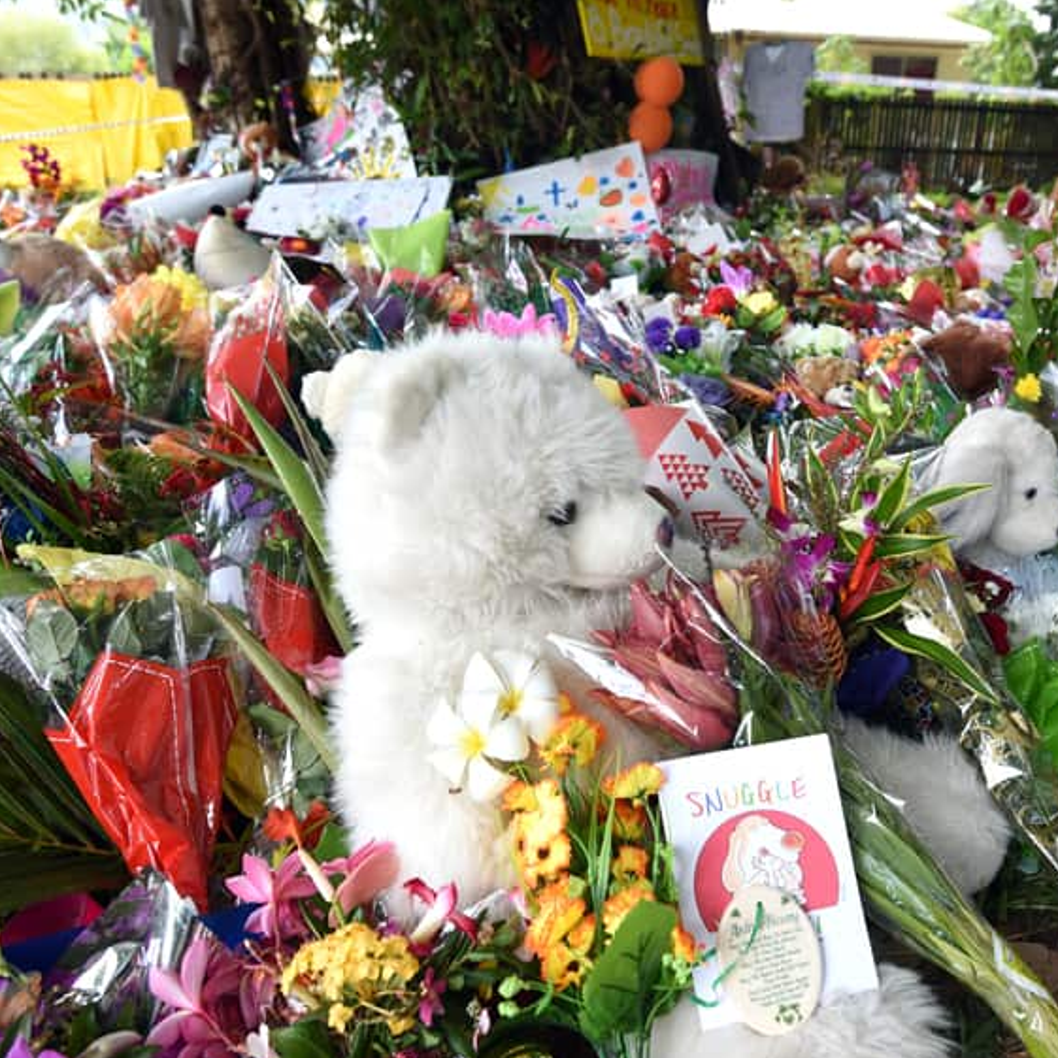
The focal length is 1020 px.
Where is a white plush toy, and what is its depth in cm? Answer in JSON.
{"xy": [1008, 479], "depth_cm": 136.0}
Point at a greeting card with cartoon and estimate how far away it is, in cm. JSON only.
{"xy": [764, 857], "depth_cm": 82.9}
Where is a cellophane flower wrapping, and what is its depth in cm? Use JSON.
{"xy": [131, 702], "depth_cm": 91.5}
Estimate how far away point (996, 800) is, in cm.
102.0
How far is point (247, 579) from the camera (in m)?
1.054
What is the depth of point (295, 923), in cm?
83.9
